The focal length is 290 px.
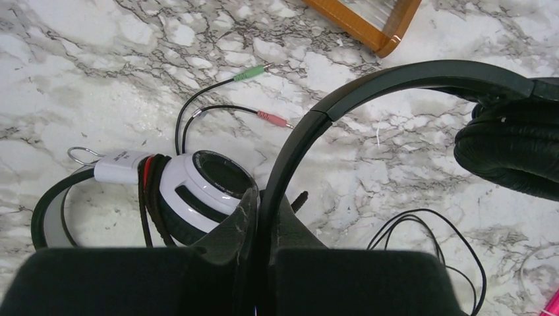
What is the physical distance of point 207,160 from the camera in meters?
0.247

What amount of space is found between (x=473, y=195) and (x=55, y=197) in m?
0.475

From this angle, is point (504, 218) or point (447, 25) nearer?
point (447, 25)

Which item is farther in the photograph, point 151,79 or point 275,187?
point 151,79

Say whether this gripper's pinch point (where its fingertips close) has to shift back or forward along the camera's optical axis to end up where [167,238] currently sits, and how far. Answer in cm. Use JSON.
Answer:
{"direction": "forward", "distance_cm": 7.4}

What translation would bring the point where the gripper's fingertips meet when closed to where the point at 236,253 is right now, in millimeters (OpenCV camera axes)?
(-4, 4, -80)

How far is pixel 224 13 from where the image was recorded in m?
0.298

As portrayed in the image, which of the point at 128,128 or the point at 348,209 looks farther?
the point at 348,209

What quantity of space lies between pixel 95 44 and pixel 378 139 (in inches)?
12.58

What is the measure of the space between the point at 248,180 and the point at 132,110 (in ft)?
0.460

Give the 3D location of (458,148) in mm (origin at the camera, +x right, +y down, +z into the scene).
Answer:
(84, -6, 135)

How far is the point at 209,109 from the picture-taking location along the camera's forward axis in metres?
0.303

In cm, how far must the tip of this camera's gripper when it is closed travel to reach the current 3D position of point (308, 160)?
18.7

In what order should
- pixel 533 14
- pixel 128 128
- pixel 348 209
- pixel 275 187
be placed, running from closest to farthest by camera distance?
1. pixel 275 187
2. pixel 128 128
3. pixel 348 209
4. pixel 533 14

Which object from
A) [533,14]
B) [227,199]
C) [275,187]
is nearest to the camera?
[275,187]

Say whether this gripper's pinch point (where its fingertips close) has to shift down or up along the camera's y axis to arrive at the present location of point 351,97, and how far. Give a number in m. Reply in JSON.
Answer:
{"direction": "up", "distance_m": 0.040}

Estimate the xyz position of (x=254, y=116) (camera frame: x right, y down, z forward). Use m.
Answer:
(-0.030, -0.049, 0.314)

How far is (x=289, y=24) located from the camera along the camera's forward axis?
0.314m

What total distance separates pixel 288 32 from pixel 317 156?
0.466 ft

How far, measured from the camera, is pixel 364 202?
1.152 feet

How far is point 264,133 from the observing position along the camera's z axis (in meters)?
0.317

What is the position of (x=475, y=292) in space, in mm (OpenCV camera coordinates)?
(275, 187, 401)

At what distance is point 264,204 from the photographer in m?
0.104

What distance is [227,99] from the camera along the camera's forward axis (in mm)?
306

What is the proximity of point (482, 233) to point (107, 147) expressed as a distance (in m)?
0.482

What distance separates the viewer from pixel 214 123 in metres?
0.305

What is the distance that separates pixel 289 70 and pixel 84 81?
0.676 feet
